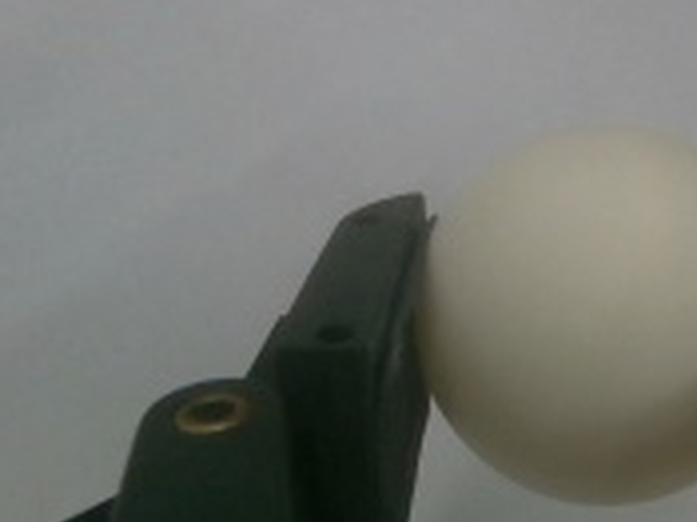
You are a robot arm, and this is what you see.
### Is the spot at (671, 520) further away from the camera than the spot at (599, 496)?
Yes.

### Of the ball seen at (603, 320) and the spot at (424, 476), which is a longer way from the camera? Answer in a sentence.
The more distant is the spot at (424, 476).

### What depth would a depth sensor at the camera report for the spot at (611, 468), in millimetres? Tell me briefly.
Roughly 69 mm from the viewpoint.

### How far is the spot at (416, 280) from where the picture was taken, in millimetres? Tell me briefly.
Somewhere near 83 mm.

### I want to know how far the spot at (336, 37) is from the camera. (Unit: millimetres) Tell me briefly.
207 mm.

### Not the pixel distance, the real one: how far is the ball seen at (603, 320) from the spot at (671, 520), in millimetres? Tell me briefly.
113 mm or so.

